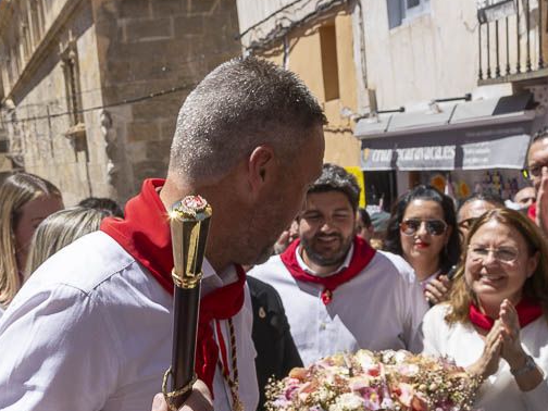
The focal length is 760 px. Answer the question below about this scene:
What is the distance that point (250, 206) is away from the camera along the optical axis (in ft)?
6.93

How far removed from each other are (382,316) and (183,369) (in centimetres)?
318

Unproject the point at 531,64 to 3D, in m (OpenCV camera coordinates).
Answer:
(2.21, -1.21, 7.45)

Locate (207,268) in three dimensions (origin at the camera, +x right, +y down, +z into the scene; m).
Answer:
(-0.19, 0.18, 2.13)

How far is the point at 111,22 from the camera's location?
1501cm

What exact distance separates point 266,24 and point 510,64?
594 cm

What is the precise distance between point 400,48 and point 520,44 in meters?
2.26

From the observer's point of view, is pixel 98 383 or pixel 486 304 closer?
pixel 98 383

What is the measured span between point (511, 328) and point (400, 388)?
2.19 ft

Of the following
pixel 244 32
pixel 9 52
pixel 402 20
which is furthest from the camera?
pixel 9 52

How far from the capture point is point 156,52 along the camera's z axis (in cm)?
1527

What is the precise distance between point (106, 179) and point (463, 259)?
12484 millimetres

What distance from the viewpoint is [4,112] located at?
3368 cm

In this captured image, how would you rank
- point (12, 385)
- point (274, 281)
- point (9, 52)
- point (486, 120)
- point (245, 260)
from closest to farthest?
point (12, 385)
point (245, 260)
point (274, 281)
point (486, 120)
point (9, 52)

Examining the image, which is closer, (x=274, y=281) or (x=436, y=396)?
(x=436, y=396)

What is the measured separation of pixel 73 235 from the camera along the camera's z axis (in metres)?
3.18

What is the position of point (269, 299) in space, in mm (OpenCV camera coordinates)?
(-29, 457, 3693)

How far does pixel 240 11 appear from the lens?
47.1ft

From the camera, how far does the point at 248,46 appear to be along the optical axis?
45.5 feet

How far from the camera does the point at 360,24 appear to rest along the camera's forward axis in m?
10.6

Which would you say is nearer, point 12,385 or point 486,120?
point 12,385

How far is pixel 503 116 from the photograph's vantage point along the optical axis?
762 centimetres

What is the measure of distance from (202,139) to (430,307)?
9.18 ft
